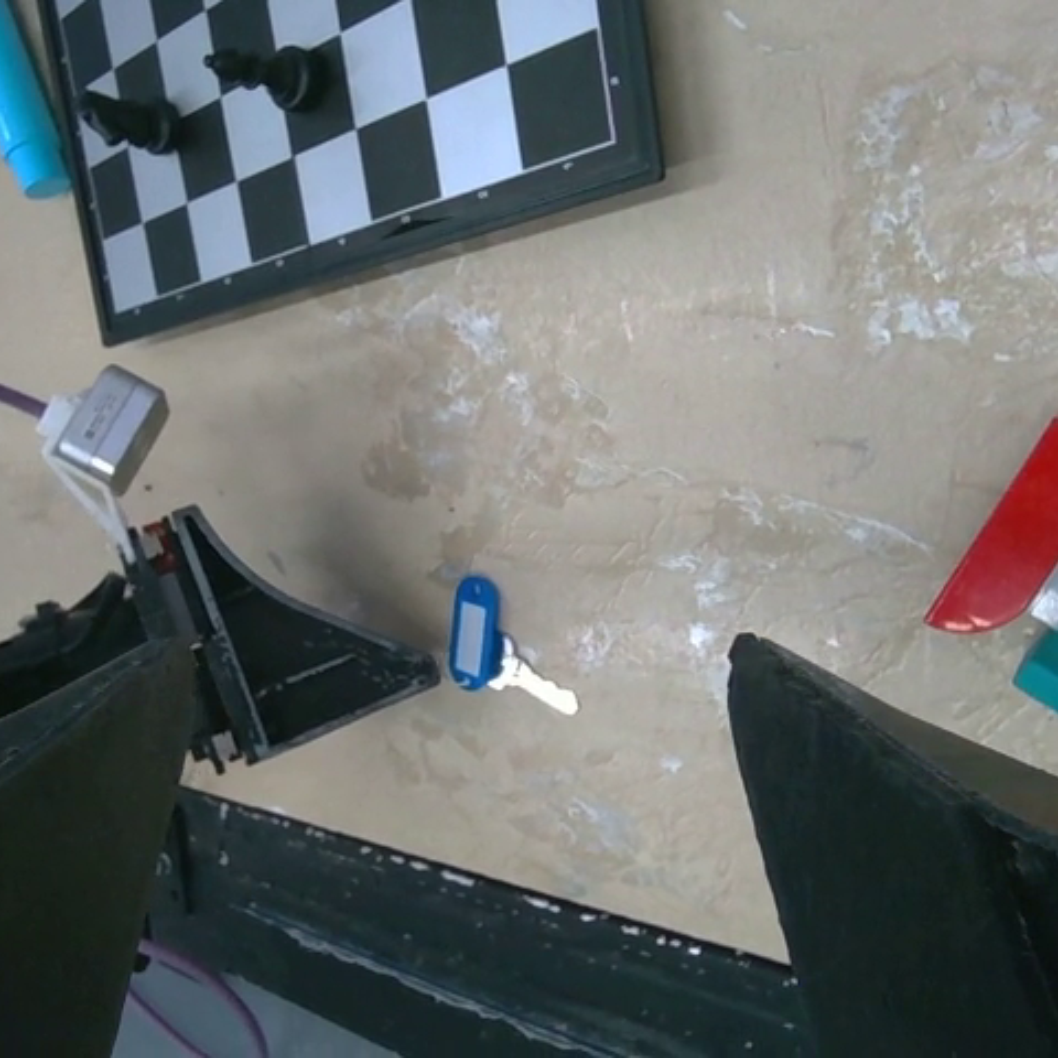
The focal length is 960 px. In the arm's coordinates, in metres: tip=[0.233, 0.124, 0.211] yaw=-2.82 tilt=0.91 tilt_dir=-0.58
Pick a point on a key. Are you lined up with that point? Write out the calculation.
Key: pixel (519, 677)
Going straight down, the gripper lands at: (852, 550)
Offset right in the image ≈ -0.132 m
Offset up in the image ≈ -0.066 m
Image right, in the arm's axes = (cos(yaw), sin(yaw)) = (cos(-2.82), sin(-2.82)) = (-0.949, -0.316)
Image up, in the arm's axes = (-sin(yaw), cos(yaw)) = (0.316, -0.949)
Move = offset right * image right + offset up * image up = -0.132 * (-0.949, -0.316) + (-0.066) * (0.316, -0.949) = (0.104, 0.104) m
Target = tip + move = (0.233, 0.124) + (0.104, 0.104) = (0.337, 0.228) m
Length of the move = sqrt(0.104^2 + 0.104^2) = 0.147 m
Lined up (within 0.02 m)? 0.147 >= 0.02, so no
